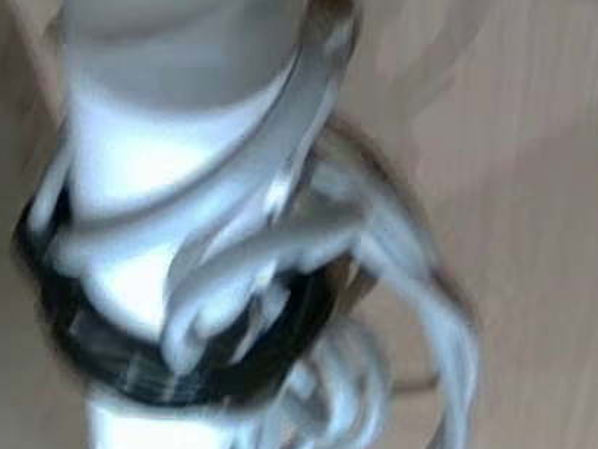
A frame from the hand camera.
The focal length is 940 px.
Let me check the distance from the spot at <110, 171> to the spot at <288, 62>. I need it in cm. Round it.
3
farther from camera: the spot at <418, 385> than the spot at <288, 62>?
yes
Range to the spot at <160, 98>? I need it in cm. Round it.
12
